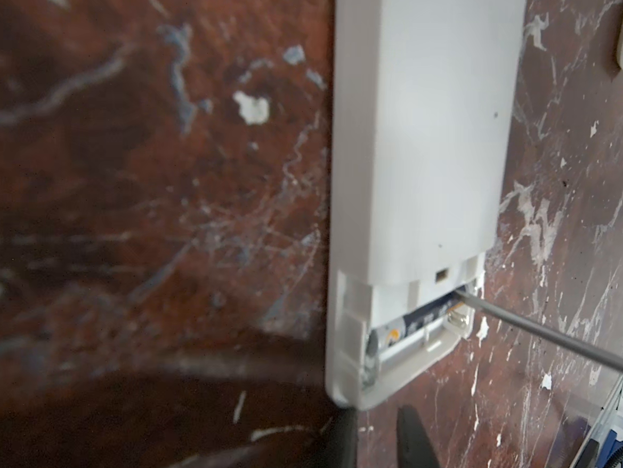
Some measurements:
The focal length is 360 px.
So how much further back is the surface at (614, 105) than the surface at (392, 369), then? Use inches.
Approximately 4.4 inches.
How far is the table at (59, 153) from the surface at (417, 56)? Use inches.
Approximately 2.3 inches.
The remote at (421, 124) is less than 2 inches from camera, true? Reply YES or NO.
NO.
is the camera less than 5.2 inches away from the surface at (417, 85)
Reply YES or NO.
YES.
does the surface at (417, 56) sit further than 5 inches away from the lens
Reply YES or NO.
NO.
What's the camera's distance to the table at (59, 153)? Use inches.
Approximately 2.1 inches.
